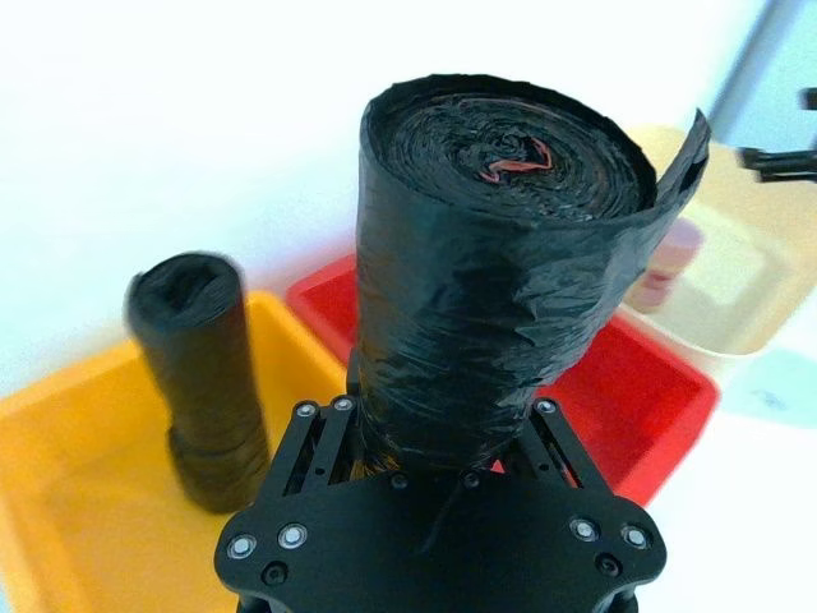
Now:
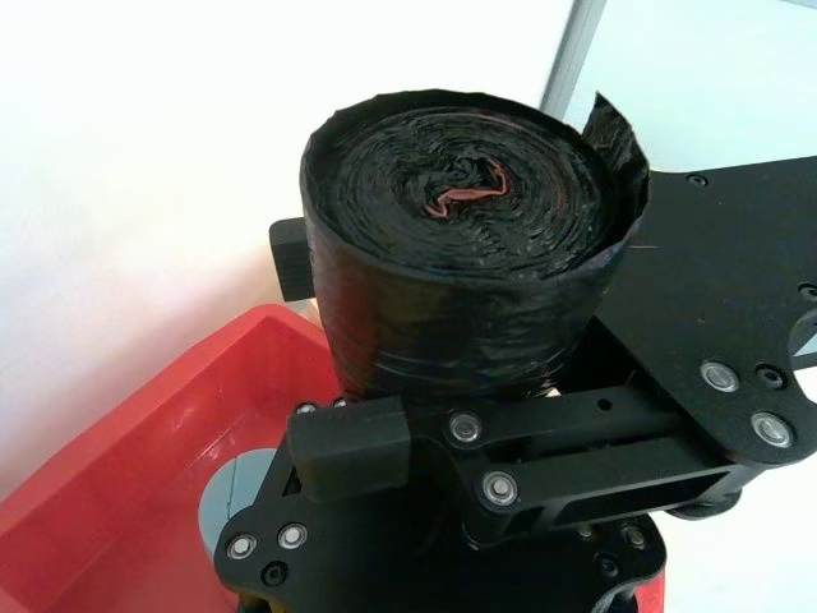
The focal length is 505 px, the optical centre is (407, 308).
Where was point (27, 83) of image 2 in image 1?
[380, 57]
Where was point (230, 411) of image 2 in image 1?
hidden
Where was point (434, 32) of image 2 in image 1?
[609, 48]
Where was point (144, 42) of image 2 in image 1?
[432, 40]
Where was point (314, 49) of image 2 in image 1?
[520, 53]
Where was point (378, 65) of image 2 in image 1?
[562, 69]
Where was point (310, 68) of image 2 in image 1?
[515, 66]
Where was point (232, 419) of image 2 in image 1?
hidden
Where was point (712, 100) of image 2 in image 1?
out of view
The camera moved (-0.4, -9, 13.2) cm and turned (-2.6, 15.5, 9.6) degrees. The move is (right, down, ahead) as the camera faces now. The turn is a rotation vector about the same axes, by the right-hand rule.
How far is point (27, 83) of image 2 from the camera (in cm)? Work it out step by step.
Same point in image 1: (380, 57)
Lens distortion: small
Corrected for the turn = (380, 57) rotated by (2.6, -15.5, -9.6) degrees = (187, 31)
Shift in x = 187 - 27 = 160 px
Pixels from centre = 187 - 407 = -220 px
Depth = (focal length * move right - pixels from centre * move ahead) / shift = (505 * (-0.4) - (-220) * 13.2) / 160 = (-202 - (-2904)) / 160 = 2702 / 160 = 16.9 cm
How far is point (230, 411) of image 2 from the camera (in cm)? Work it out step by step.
Same point in image 1: hidden, so can't triangulate
Estimated depth ≈ 29.4 cm
